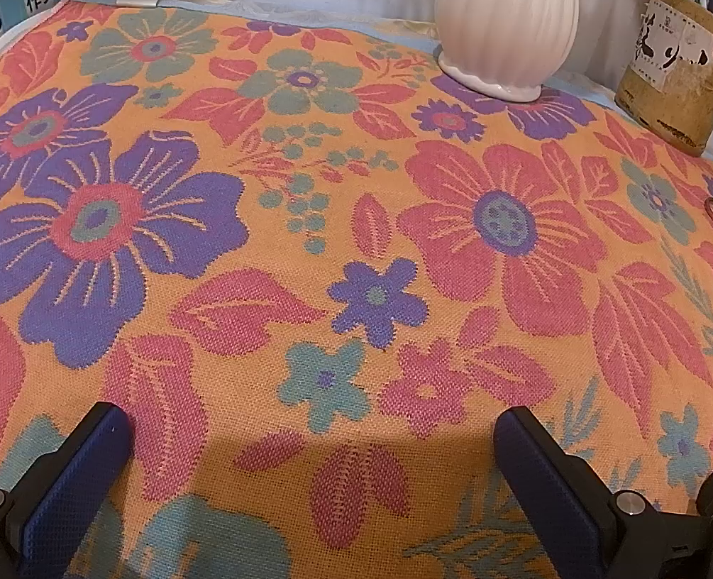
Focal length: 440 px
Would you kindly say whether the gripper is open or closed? The gripper is open.
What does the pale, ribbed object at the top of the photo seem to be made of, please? It seems to be made of glazed ceramic.
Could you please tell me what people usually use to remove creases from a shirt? A clothes iron.
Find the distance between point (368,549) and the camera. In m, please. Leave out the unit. 0.097
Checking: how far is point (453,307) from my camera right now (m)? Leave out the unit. 0.147
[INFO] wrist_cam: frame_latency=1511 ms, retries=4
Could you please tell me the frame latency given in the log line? The frame latency is 1511 ms.
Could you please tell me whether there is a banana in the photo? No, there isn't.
